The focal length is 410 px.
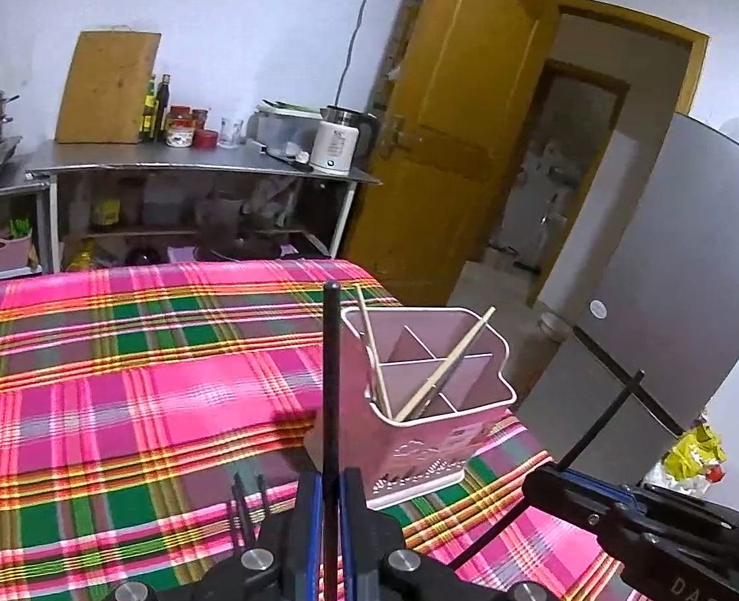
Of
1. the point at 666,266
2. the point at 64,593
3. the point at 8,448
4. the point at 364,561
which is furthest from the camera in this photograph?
the point at 666,266

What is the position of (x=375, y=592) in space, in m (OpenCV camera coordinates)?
(0.002, 0.055, 0.063)

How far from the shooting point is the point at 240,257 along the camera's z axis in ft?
4.47

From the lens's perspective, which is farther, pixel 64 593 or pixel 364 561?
pixel 64 593

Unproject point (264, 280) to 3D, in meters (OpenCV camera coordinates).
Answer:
(-0.160, -0.032, 0.611)

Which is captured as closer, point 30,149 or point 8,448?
point 8,448

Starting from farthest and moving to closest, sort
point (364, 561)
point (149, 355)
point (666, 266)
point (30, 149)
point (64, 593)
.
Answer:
point (30, 149)
point (666, 266)
point (149, 355)
point (64, 593)
point (364, 561)

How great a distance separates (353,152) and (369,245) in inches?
18.65

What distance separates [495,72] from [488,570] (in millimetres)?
1915

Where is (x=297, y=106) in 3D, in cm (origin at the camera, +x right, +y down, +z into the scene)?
(-26.0, -77.7, 146.1)

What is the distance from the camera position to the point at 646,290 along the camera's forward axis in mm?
967

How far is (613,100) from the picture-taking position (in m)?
2.57

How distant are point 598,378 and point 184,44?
5.955ft

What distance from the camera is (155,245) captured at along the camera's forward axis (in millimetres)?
1447

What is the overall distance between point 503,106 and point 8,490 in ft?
6.97

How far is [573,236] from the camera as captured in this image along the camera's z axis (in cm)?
283.5

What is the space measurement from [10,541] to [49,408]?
5.53 inches

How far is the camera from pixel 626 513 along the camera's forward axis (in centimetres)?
12.0

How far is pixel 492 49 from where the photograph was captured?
152.0cm

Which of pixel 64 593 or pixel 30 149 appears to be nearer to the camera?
pixel 64 593

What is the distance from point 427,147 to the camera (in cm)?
164.6

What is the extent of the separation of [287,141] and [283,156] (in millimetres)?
74

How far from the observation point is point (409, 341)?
0.35 m
